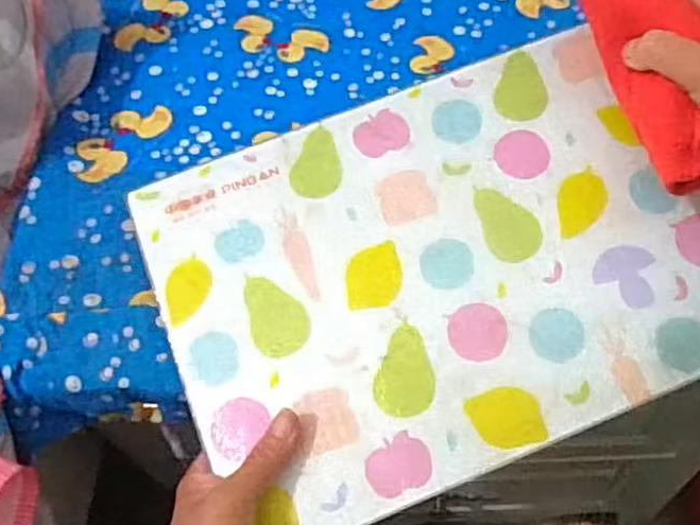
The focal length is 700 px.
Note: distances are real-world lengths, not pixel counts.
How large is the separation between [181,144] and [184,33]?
0.122m

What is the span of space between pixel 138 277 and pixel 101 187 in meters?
0.083

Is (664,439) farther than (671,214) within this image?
Yes

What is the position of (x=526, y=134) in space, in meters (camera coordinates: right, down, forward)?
(0.115, -0.082, 0.449)

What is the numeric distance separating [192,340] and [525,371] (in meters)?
0.195

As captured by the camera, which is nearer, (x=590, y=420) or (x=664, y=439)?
(x=590, y=420)

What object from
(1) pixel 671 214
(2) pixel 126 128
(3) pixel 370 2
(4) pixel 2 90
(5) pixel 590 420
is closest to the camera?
(5) pixel 590 420

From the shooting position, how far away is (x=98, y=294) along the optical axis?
17.73 inches

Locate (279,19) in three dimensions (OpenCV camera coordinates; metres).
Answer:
(-0.052, -0.193, 0.588)

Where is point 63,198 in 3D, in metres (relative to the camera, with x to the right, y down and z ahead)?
(-0.186, -0.040, 0.496)

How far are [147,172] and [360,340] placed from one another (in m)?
0.200

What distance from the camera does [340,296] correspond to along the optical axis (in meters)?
0.426

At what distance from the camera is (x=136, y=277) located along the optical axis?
1.490 feet

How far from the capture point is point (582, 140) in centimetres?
44.2

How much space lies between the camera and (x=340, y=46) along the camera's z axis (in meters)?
0.559

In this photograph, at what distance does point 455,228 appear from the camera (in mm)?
430

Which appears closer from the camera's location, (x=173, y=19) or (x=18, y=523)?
(x=18, y=523)

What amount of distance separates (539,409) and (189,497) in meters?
0.196

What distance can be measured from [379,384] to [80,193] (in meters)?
0.246

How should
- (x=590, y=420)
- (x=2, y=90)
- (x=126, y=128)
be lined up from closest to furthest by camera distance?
(x=590, y=420), (x=2, y=90), (x=126, y=128)

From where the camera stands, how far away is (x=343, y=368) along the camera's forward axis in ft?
1.333

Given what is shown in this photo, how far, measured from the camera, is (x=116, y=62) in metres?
0.575

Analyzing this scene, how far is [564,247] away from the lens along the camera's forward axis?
0.416 m
